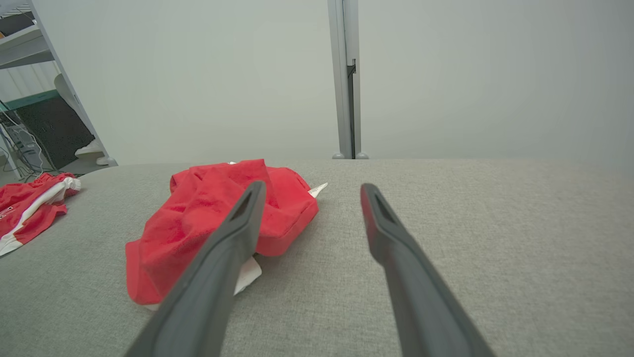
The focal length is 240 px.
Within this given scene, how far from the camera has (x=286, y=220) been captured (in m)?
0.194

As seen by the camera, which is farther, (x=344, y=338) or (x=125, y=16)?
(x=125, y=16)

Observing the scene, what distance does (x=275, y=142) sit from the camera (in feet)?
2.520

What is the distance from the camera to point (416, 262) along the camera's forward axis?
0.223 ft

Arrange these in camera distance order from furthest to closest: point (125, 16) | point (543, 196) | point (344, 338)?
point (125, 16) > point (543, 196) > point (344, 338)

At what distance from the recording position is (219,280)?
6.4cm

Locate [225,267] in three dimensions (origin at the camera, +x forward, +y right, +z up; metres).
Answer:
(0.068, -0.026, -0.026)

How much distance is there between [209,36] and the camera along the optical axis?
2.120 ft

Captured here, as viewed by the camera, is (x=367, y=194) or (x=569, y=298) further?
(x=569, y=298)

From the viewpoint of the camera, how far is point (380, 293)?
196 millimetres

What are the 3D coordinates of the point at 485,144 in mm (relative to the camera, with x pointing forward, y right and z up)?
(625, 446, 87)

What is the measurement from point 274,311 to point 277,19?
0.641 m

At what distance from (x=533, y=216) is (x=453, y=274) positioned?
13.3cm

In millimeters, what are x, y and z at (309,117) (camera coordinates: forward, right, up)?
(702, -18, 172)

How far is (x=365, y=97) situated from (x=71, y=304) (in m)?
0.649

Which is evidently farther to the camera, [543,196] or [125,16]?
[125,16]

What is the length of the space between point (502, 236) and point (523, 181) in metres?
0.133

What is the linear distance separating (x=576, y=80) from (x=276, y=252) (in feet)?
2.433

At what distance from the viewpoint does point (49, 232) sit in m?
0.327

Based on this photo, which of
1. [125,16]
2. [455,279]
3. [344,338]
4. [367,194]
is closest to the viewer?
[367,194]

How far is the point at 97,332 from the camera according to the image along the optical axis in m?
0.192

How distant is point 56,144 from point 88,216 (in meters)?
1.922

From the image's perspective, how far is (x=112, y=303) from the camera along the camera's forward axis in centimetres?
21.4
